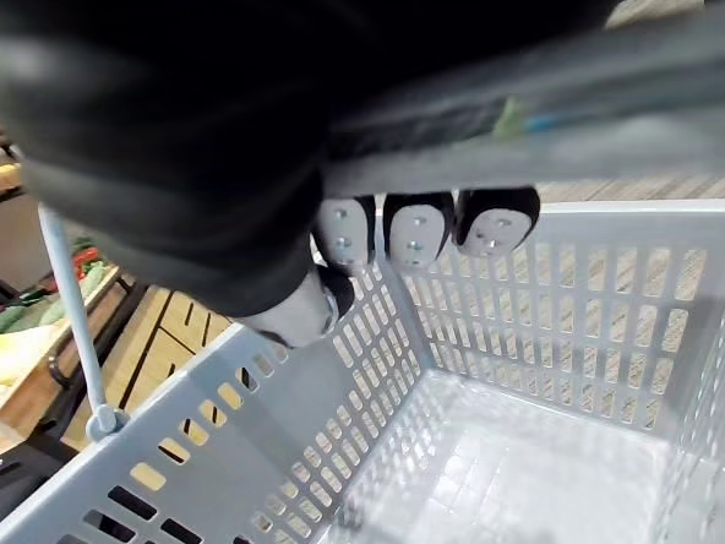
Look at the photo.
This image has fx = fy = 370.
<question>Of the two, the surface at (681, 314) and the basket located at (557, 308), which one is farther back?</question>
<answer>basket located at (557, 308)</answer>
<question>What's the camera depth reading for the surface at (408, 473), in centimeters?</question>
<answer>31.5</answer>
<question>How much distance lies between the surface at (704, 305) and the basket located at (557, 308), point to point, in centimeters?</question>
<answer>7.3</answer>
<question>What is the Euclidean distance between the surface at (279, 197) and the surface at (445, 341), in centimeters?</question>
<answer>31.6</answer>
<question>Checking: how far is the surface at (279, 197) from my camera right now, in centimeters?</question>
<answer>6.2</answer>
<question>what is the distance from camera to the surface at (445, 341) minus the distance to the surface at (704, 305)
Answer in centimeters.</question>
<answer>15.1</answer>
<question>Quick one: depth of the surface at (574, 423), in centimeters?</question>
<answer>30.3</answer>
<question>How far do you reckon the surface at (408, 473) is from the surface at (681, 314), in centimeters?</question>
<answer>23.0</answer>
